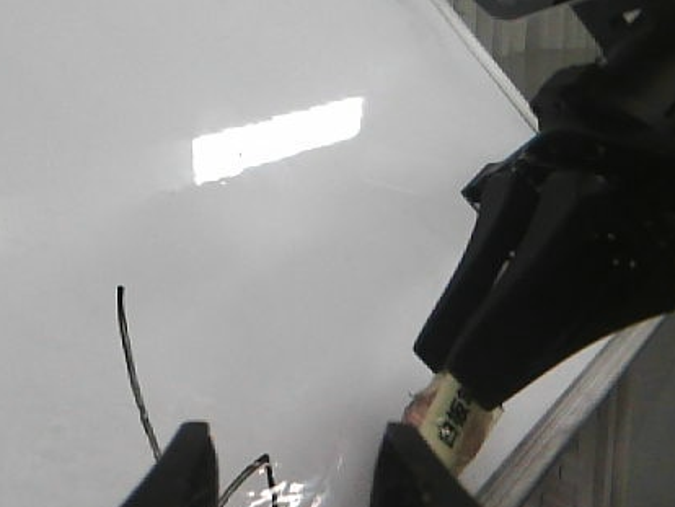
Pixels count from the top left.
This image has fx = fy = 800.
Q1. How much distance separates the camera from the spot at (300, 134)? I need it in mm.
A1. Approx. 463mm

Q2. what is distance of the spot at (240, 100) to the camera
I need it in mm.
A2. Approx. 443mm

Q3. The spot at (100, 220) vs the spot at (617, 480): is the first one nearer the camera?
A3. Yes

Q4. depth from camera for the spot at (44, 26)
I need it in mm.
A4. Approx. 372mm

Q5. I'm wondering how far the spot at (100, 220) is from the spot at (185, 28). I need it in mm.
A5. Approx. 163mm

